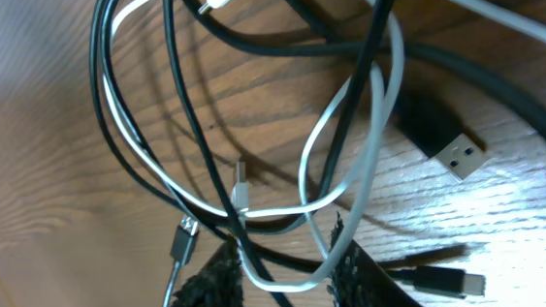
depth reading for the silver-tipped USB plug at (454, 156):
4.3 in
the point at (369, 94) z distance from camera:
4.7 in
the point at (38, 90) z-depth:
10.8 in
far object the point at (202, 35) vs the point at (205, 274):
the point at (202, 35)
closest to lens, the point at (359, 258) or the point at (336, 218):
the point at (359, 258)
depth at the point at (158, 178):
8.5 in
